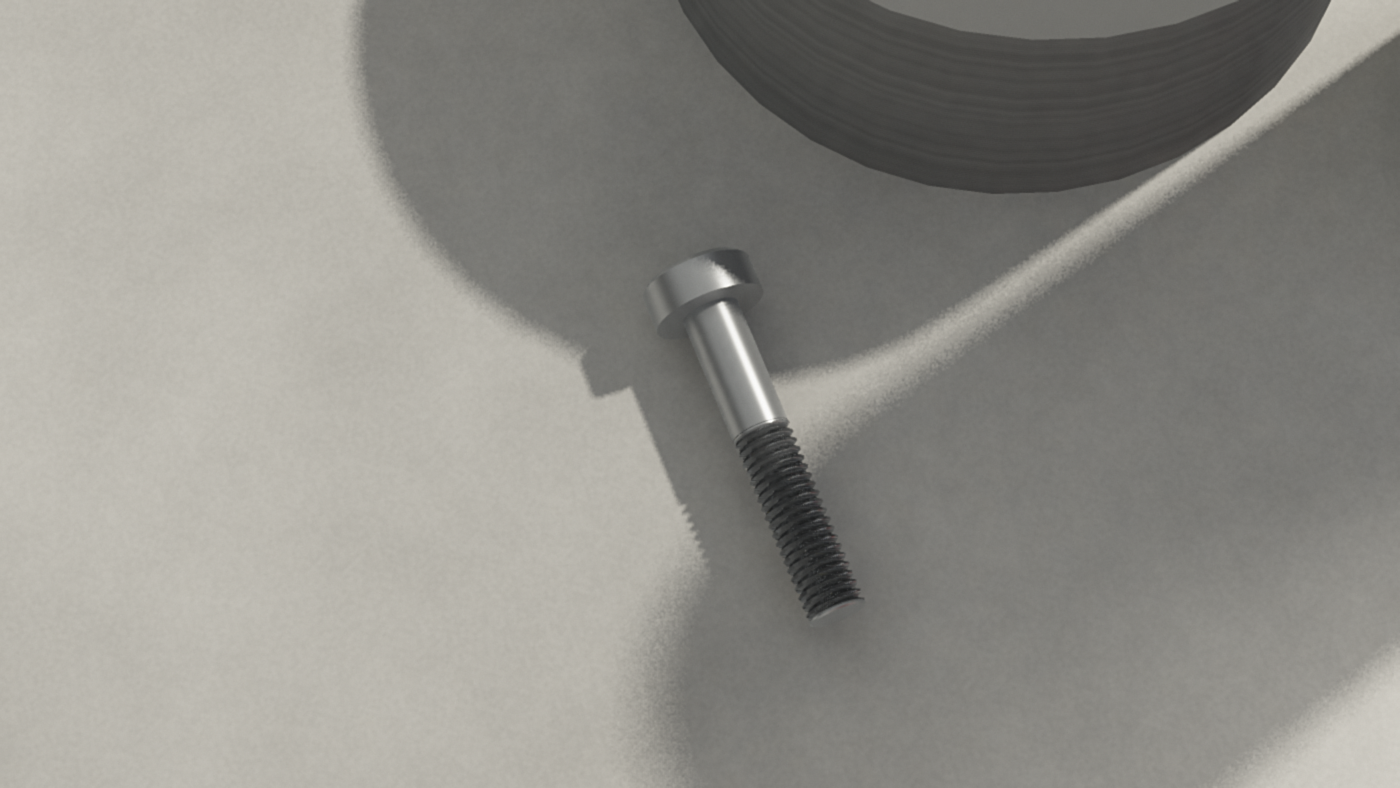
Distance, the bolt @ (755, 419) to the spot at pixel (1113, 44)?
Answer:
around 6.6 centimetres
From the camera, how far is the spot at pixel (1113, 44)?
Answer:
around 33.3 centimetres
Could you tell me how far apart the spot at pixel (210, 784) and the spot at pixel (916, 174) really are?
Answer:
around 12.4 centimetres
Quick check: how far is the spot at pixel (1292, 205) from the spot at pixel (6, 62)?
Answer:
around 17.9 centimetres
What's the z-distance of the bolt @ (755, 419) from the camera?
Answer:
around 35.4 centimetres
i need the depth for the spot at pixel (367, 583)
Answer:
around 35.9 centimetres
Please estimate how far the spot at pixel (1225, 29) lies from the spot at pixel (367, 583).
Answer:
around 13.0 centimetres
